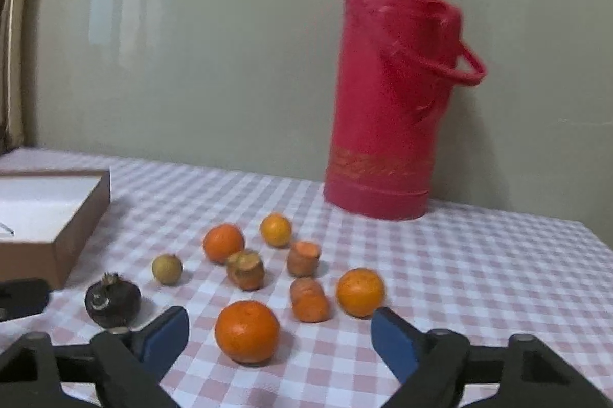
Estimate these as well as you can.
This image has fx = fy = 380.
> If a pointer moved straight across the picture from right to left, would it pass the small brown fruit at (244, 267) before the small orange at (361, 290)?
[a] yes
[b] no
b
> Shove the tall red thermos flask away from the small brown fruit at (244, 267): does it go right or left in this picture?
[a] left
[b] right
b
> Calling sorted(objects, key=lambda o: o.y) on pixel coordinates with y pointing down, which is last, the tall red thermos flask or the small orange at (361, 290)?
[a] the tall red thermos flask
[b] the small orange
b
> If this image were a map with north pointing down, which of the small orange at (361, 290) or the tall red thermos flask would lie further north?
[a] the small orange
[b] the tall red thermos flask
a
